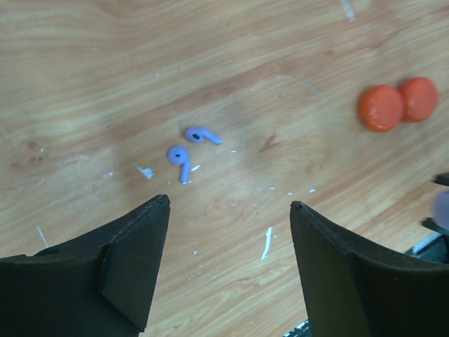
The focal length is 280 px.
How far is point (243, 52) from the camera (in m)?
0.244
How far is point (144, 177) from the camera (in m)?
0.231
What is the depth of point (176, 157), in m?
0.233
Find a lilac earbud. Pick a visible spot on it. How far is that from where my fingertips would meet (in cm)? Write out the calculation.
Where the fingertips would meet: pixel (227, 205), depth ≈ 14.9 cm
Lilac earbud: pixel (178, 156), depth ≈ 23.5 cm
Ahead = object depth − fingertip depth = 23.5 − 14.9 = 8.6 cm
Right of the fingertips ≈ -4.2 cm
Down from the fingertips ≈ -3.1 cm
Straight-line distance = √(ahead² + right² + down²) = √(8.6² + (-4.2)² + (-3.1)²) = 10.1 cm
